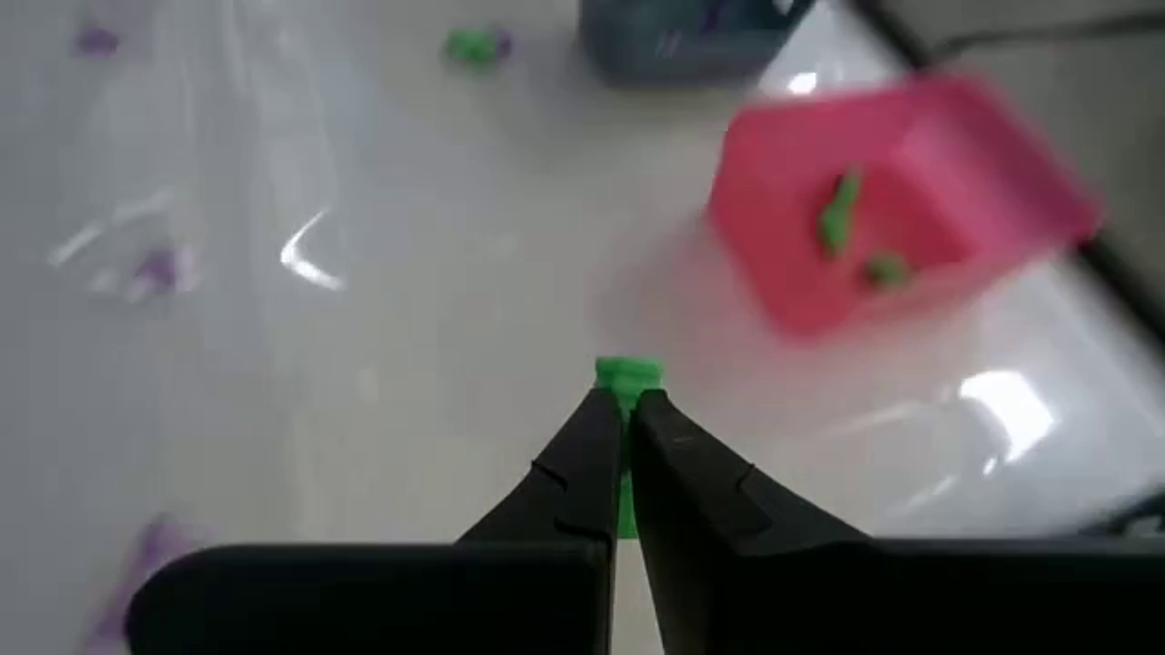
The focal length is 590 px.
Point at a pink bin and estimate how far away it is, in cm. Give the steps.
Location: (972, 202)
Edges: (724, 237), (1048, 152)
Apparent span = √((1048 − 724)² + (237 − 152)²) = 335 px
Actual span ≈ 19.4 cm
Distance from the camera = focal length × actual span / apparent span = 590 × 19.4 / 335 = 34.2 cm
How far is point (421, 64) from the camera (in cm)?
39.1
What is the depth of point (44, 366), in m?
0.26
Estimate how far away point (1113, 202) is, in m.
1.76
